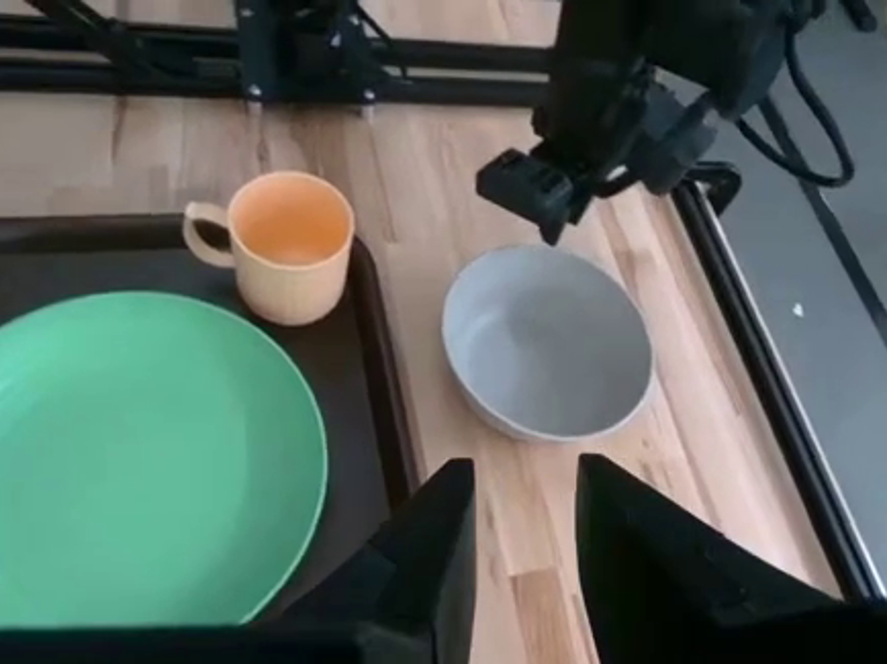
Q1. Going by the picture alone, is the plate seen at (x=103, y=491) up or down from the cup seen at (x=289, y=215)? One word.
A1. down

Q2. Horizontally in the image, is the cup seen at (x=289, y=215) on the left or the right of the plate seen at (x=103, y=491)?
A2. right

